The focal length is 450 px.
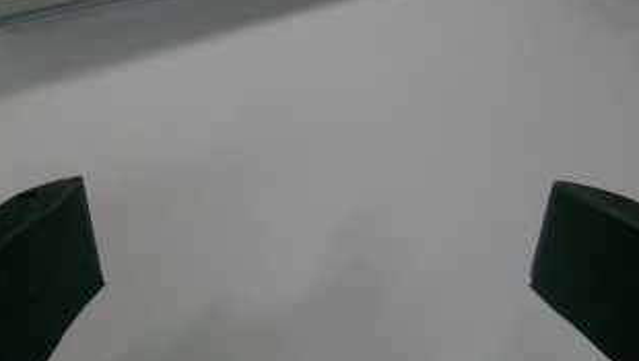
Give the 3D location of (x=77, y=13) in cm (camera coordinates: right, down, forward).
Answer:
(-11.4, -7.9, 20.6)

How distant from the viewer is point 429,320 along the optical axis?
149mm

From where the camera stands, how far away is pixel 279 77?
213 millimetres

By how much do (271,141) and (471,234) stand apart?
88mm

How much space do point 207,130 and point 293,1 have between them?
4.71 inches

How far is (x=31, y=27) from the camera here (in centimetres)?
19.2

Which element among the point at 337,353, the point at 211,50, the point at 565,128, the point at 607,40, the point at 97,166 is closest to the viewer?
the point at 337,353

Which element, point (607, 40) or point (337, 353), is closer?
point (337, 353)

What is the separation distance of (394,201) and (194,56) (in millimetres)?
113

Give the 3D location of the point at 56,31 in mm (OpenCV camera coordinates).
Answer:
(-118, -66, 194)

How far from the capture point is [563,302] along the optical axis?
0.292 ft

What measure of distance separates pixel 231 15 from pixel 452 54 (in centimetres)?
12.5

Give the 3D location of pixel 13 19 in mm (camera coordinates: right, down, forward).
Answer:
(-135, -71, 190)

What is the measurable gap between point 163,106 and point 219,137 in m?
0.028

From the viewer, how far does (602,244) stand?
8.0 cm

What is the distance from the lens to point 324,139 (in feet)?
0.634

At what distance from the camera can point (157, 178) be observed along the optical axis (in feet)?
0.518

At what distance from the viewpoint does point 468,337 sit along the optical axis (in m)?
0.149

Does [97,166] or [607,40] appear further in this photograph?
[607,40]

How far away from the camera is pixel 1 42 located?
0.182 m

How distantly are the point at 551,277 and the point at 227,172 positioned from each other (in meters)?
0.114

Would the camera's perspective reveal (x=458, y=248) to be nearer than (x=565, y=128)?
Yes

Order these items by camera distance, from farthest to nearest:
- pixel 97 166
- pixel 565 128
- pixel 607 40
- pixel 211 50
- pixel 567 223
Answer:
pixel 607 40
pixel 565 128
pixel 211 50
pixel 97 166
pixel 567 223
